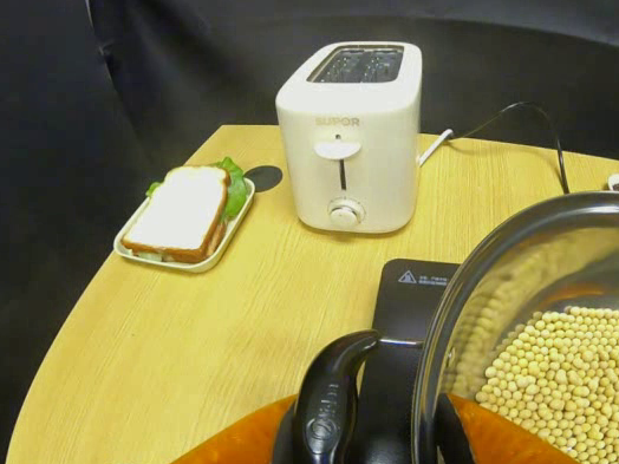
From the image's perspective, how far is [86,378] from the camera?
29.4 cm

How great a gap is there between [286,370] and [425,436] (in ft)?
0.637

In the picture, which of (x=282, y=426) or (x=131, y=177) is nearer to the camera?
(x=282, y=426)

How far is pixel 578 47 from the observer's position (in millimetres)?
404

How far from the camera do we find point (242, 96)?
610 millimetres

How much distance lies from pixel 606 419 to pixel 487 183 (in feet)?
1.176

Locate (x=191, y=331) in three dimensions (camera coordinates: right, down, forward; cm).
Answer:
(-11.0, 10.0, 32.4)

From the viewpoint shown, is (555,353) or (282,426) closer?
(282,426)

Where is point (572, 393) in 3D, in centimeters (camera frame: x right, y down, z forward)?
(14.1, 10.4, 15.4)

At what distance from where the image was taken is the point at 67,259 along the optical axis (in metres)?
0.622

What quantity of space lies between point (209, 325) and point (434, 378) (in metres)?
0.248

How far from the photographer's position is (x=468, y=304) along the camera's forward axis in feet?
0.495

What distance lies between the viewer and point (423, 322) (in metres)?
0.252

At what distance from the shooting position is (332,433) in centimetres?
11.3

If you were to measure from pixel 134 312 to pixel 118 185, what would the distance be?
428mm

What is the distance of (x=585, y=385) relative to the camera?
155 millimetres

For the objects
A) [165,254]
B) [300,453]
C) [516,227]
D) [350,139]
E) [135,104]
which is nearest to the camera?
[300,453]

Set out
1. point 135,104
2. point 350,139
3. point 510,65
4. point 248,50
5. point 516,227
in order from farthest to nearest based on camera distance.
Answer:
point 135,104, point 248,50, point 510,65, point 350,139, point 516,227

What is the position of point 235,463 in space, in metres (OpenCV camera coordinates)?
(-0.026, 0.077, 0.092)

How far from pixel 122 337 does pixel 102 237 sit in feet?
1.408

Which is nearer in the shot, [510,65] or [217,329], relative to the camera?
[217,329]

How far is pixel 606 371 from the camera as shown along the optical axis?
15.7 centimetres

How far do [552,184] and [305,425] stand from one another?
0.463m
